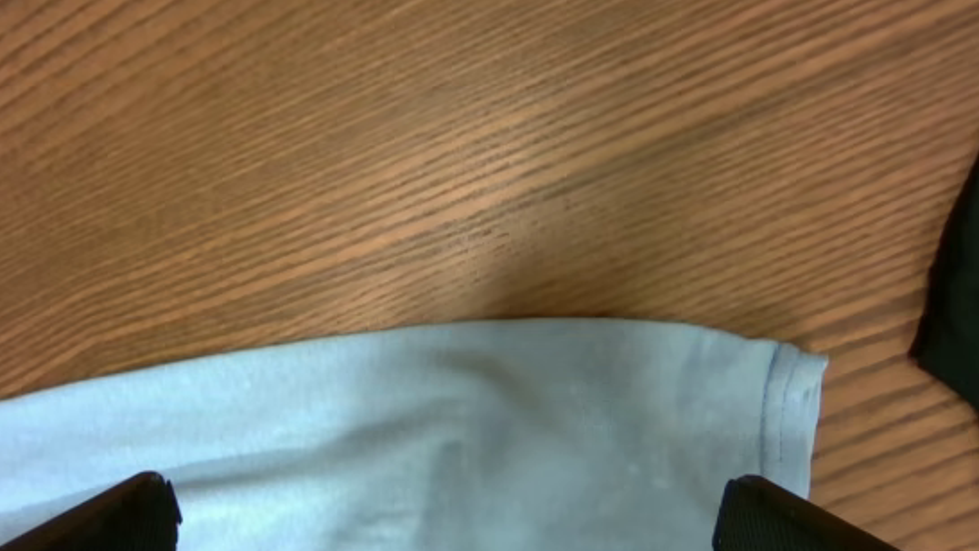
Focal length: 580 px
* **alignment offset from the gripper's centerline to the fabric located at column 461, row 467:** 0.5 centimetres to the right, then 8.5 centimetres down
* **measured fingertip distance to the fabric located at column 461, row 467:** 13.5 centimetres
